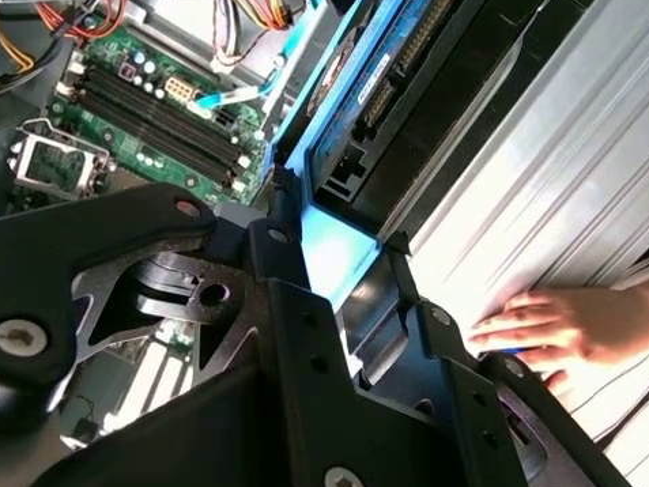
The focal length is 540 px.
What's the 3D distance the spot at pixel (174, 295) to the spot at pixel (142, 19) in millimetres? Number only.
355

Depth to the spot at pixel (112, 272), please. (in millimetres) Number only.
88

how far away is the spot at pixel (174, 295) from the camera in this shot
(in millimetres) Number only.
108

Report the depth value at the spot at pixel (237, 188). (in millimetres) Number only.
431

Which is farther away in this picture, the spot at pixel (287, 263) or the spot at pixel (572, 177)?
spot at pixel (572, 177)

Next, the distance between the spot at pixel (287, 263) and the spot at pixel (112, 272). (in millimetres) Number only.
34

